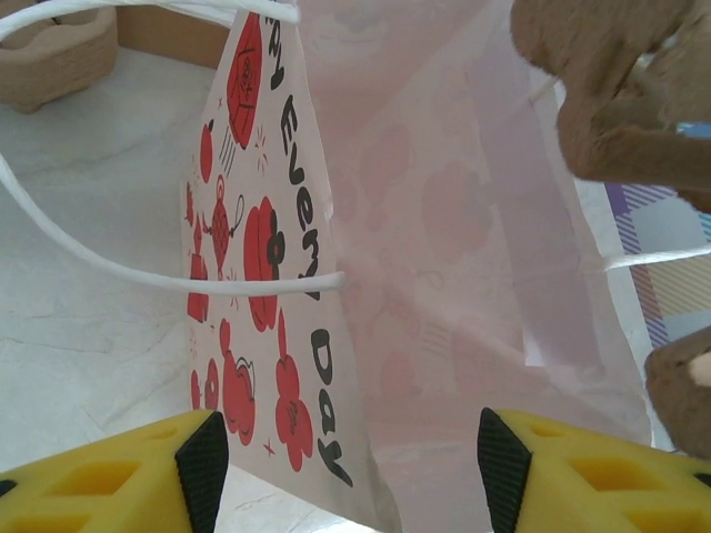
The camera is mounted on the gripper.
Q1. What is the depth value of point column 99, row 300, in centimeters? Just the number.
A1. 31.4

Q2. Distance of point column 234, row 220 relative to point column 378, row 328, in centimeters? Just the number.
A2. 21.5

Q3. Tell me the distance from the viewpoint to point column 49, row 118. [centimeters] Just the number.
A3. 33.0

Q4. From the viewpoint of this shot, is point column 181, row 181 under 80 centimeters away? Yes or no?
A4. Yes.

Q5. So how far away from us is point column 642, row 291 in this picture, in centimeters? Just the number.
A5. 70.1

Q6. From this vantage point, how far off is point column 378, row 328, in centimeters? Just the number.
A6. 39.2

